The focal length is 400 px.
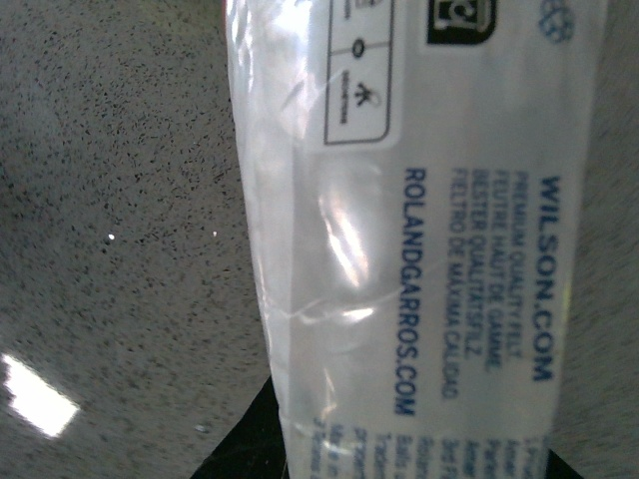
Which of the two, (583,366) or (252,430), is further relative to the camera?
(583,366)

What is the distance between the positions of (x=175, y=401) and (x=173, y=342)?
3.0 cm

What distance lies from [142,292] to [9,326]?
0.250 ft

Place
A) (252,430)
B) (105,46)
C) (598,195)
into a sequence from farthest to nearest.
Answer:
1. (105,46)
2. (598,195)
3. (252,430)

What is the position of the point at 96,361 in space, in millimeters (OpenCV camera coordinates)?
(-120, 63, 212)

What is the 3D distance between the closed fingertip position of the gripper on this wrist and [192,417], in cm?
14.5

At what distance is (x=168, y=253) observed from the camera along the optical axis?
8.73 inches

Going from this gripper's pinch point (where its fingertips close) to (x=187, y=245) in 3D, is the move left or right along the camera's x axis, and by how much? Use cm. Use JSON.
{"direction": "left", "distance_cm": 8.2}

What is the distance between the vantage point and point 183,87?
0.243 m

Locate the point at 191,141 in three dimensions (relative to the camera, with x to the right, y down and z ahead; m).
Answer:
(-0.076, -0.061, 0.235)

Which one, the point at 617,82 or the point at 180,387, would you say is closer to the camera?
the point at 180,387

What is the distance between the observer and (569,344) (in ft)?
0.686

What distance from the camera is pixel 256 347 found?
21.1 centimetres

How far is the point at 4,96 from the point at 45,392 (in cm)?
18.3

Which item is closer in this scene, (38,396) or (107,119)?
(38,396)

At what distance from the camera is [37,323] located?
21.7 cm

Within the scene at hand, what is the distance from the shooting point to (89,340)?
0.703 ft

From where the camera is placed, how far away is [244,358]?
21.0cm

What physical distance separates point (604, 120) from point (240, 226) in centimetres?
22.2

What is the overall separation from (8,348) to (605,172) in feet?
1.146

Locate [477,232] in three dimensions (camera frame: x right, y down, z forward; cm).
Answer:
(2.1, -0.2, 5.3)

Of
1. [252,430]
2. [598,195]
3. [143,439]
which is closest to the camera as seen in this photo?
[252,430]

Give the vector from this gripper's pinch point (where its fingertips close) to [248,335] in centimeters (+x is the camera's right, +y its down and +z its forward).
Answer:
(-4.6, 2.6, 11.2)

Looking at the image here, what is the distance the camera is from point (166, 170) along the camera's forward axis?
232 mm

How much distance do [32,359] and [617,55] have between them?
382mm

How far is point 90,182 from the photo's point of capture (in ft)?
0.762

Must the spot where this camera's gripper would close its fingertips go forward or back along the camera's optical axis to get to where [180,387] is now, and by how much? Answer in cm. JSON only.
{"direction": "forward", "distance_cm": 10.8}
